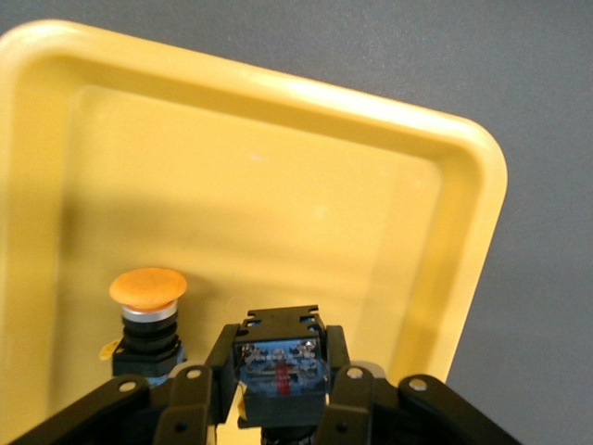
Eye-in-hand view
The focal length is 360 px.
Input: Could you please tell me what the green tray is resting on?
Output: The tray is actually yellow, and it's on a grey surface.
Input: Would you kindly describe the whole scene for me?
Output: A shallow yellow tray with rounded corners rests on a plain grey surface. Inside it, toward the lower left, is a push button with an orange mushroom-shaped cap, a silver collar and a black body. The black gripper reaches in from the bottom edge, and a black and blue component with a clear front sits between its fingers.
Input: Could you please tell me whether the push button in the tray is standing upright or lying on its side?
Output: It's standing upright.
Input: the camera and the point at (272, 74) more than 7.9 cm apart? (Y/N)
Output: Y
